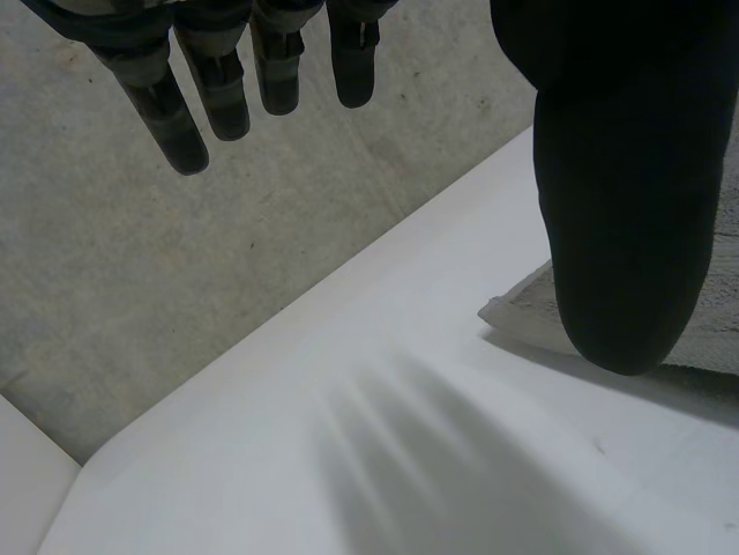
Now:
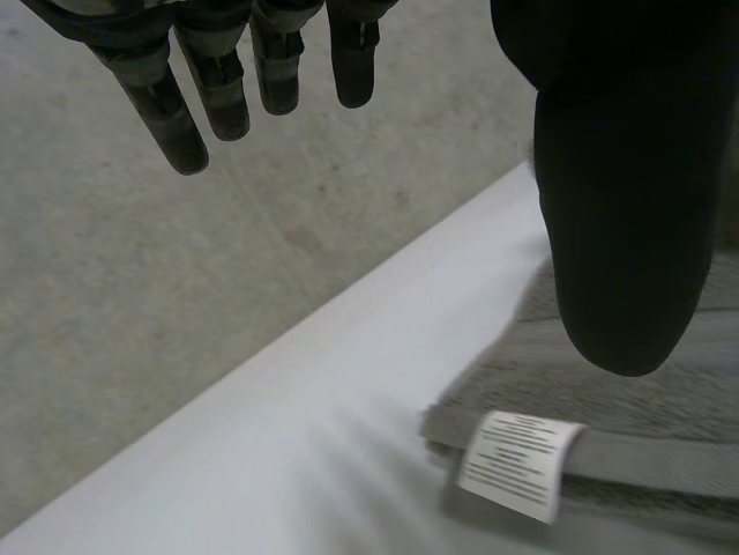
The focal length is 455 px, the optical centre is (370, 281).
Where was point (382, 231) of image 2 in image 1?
[464, 142]
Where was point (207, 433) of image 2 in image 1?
[310, 327]
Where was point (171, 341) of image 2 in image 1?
[264, 251]
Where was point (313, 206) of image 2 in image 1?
[395, 115]
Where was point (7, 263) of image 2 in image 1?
[117, 175]
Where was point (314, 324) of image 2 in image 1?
[400, 233]
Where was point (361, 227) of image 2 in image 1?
[443, 137]
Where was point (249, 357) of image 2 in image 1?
[336, 268]
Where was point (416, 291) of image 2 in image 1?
[510, 192]
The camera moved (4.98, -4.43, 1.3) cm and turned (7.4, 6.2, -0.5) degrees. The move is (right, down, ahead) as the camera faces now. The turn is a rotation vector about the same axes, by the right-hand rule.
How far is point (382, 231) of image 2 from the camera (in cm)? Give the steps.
Same point in image 1: (464, 142)
Lens distortion: small
Corrected for the turn = (464, 142) rotated by (-7.4, -6.2, 0.5) degrees = (412, 206)
Disparity in x = 412 − 382 = 30 px
Pixels from centre = 412 − 370 = 42 px
Depth = (focal length × move right − pixels from centre × move ahead) / disparity = (455 × 4.98 − 42 × 1.3) / 30 = (2265.9 − 54.6) / 30 = 2211.3 / 30 = 73.7 cm
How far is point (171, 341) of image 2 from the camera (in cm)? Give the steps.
Same point in image 1: (264, 251)
Lens distortion: small
Corrected for the turn = (264, 251) rotated by (-7.4, -6.2, 0.5) degrees = (211, 309)
Disparity in x = 211 − 171 = 40 px
Pixels from centre = 211 − 370 = -159 px
Depth = (focal length × move right − pixels from centre × move ahead) / disparity = (455 × 4.98 − (-159) × 1.3) / 40 = (2265.9 − (-206.7)) / 40 = 2472.6 / 40 = 61.8 cm
